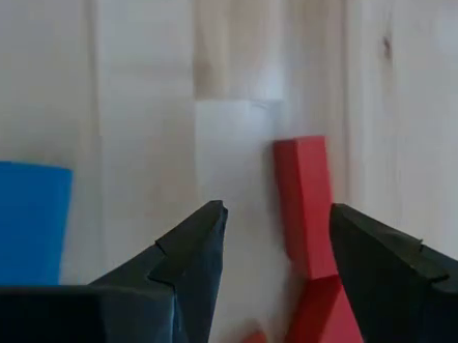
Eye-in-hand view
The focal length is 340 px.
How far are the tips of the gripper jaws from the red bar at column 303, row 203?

about 37 mm

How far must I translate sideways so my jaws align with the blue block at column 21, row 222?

left by 103 mm

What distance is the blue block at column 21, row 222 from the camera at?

about 137 mm

